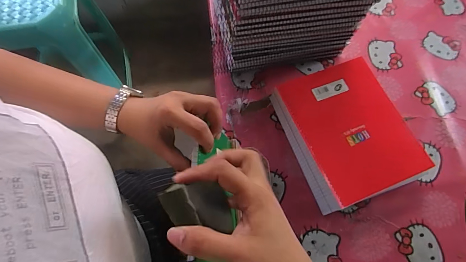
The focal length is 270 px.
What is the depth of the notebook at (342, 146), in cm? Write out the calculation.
Edge pixels: (322, 70), (379, 193)
Physical size ~ 26.2 cm
Size in pixels = sqrt((379 - 322)**2 + (193 - 70)**2) = 136 px
Distance = focal length * physical size / size in pixels = 270 * 26.2 / 136 = 52.0 cm
